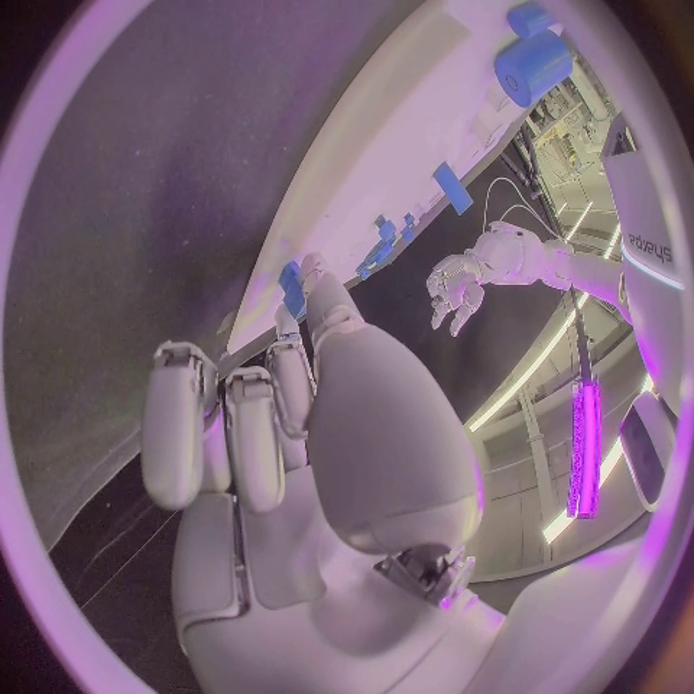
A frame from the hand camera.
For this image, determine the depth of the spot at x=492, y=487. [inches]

I'd estimate 76.6 inches.

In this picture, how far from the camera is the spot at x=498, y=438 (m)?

Close to 2.254 meters.

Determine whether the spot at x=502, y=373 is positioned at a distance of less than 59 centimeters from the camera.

no

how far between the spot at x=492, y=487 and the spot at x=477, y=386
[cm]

~193.7 centimeters

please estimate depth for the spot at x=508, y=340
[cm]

I'd say 104.6 centimeters.

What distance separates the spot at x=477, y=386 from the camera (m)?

About 1.148 meters.

